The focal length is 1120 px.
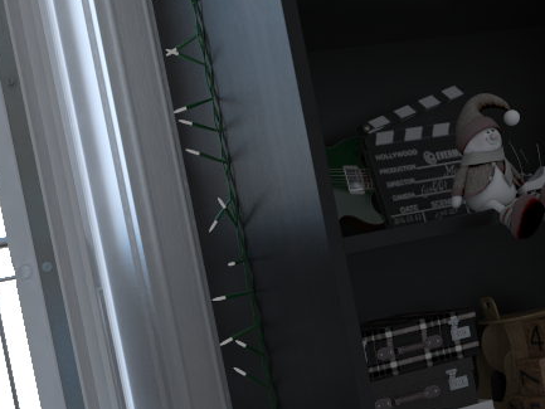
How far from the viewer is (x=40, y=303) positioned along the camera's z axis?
1086 mm

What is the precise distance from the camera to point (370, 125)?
1.63m

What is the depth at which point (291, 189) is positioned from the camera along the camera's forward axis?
1313 millimetres

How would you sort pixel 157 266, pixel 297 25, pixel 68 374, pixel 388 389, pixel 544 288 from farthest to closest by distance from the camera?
pixel 544 288 → pixel 157 266 → pixel 388 389 → pixel 297 25 → pixel 68 374

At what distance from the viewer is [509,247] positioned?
1.80m

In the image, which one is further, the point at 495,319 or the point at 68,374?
the point at 495,319

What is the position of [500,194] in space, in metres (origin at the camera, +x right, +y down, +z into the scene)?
(0.27, -0.01, 1.38)

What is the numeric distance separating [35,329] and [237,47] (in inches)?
18.5

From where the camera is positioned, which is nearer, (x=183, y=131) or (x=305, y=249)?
(x=305, y=249)

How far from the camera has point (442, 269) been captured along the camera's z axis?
5.69 ft

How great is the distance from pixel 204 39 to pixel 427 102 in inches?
15.5

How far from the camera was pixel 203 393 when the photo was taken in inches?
61.1

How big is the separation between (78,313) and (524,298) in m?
0.93

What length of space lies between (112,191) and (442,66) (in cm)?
56

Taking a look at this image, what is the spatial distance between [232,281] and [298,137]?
28 cm

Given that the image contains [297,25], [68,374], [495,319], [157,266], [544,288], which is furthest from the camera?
[544,288]

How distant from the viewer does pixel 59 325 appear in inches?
42.0

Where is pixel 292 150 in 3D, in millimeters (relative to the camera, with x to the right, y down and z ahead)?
(22, -61, 1297)

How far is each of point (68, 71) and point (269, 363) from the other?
56 cm

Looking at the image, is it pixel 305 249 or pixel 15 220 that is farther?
pixel 305 249

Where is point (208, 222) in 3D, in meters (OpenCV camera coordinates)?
(-0.09, 0.02, 1.52)

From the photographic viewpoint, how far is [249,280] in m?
1.43

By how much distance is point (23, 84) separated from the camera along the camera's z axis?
1.08 m
